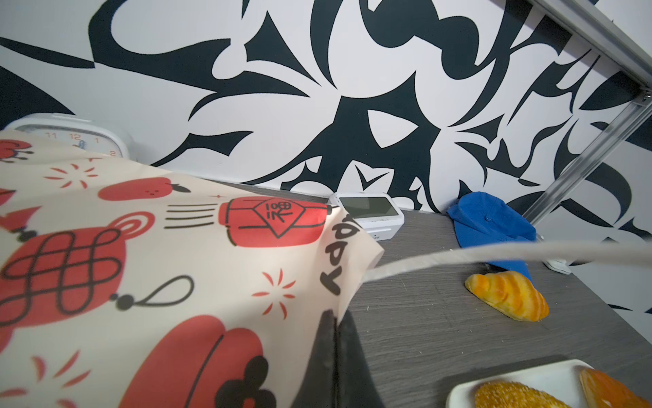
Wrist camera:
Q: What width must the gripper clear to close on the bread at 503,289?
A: roughly 0.069 meters
